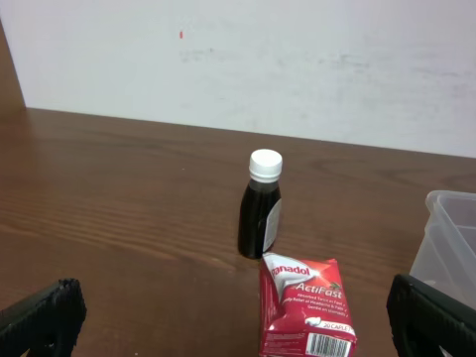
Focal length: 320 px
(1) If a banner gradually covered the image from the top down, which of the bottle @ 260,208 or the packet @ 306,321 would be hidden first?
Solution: the bottle
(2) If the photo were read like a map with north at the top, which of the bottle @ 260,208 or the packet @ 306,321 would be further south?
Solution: the packet
